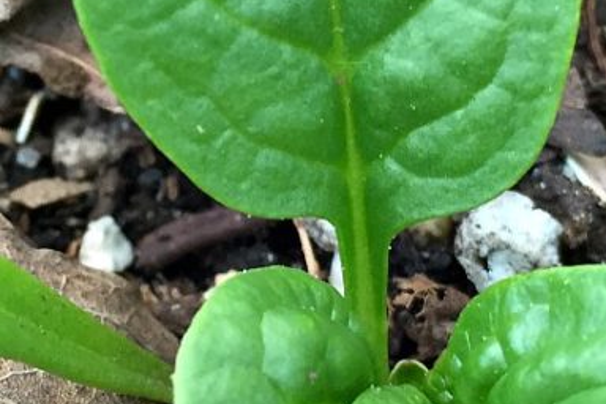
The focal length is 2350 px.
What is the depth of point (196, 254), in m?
0.171
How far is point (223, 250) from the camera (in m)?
0.171
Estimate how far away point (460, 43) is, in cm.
14.1
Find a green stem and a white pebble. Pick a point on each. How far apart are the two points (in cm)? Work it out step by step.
Green stem: at (368, 289), depth ≈ 15.2 cm
White pebble: at (507, 240), depth ≈ 16.6 cm
Difference in the image plane ≈ 1.0 cm
Depth difference = 16.6 - 15.2 = 1.4 cm
Distance = √(difference in the image plane² + depth difference²) = √(1.0² + 1.4²) = 1.7 cm
